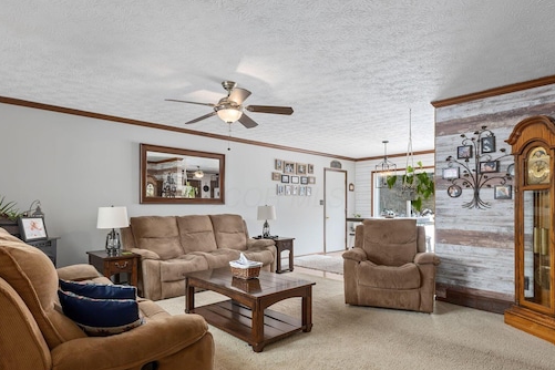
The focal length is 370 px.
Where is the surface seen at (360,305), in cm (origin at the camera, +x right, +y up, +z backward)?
(91, -132, -403)

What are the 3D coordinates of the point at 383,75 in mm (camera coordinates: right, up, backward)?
(978, 1004, -3455)

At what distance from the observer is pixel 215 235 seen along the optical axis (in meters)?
5.70

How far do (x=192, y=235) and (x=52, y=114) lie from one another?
7.76 ft

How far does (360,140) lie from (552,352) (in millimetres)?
4373

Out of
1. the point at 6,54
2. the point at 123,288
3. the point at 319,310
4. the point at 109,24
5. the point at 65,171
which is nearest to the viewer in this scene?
the point at 123,288

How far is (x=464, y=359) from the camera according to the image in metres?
2.74

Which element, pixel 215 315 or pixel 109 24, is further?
pixel 215 315

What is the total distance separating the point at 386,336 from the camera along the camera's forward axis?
3185 mm

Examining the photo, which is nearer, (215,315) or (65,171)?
(215,315)

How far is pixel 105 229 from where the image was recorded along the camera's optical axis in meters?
4.99

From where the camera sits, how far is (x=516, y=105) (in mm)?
3866

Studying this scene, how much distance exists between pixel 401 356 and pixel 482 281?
181 centimetres

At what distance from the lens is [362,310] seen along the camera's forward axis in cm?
390

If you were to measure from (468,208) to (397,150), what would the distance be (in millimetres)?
3728

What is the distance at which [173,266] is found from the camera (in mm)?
4453

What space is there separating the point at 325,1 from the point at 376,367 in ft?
7.99

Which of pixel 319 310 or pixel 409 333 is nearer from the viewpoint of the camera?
pixel 409 333

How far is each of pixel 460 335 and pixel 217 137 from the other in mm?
4538

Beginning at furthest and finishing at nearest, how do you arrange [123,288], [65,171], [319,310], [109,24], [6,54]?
[65,171] > [319,310] > [6,54] > [109,24] > [123,288]

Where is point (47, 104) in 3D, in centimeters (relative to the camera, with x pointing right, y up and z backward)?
(-278, 96, -446)

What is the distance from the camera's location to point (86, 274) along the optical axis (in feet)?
10.2

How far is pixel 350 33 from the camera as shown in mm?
2603
